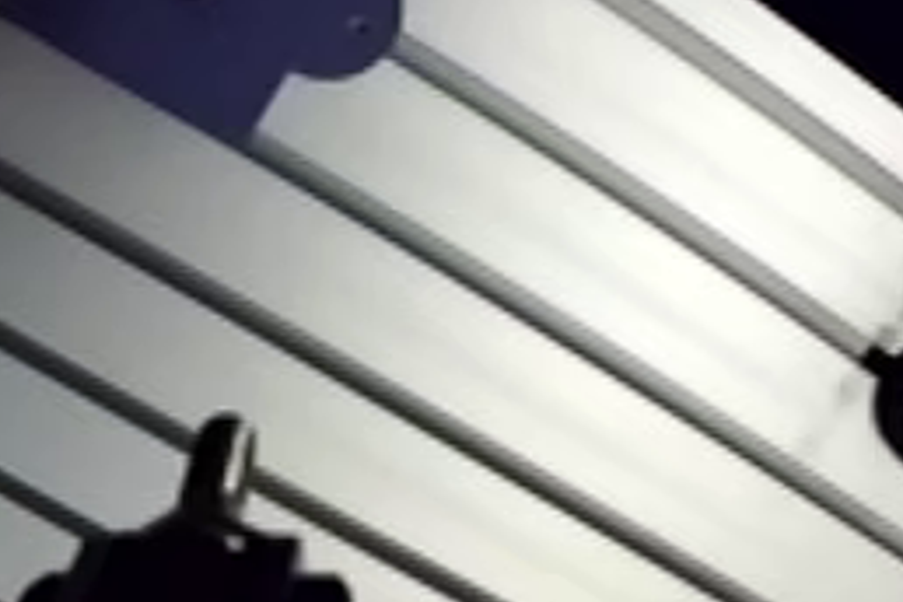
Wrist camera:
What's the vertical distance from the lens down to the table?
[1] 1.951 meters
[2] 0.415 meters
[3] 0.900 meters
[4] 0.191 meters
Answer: [2]
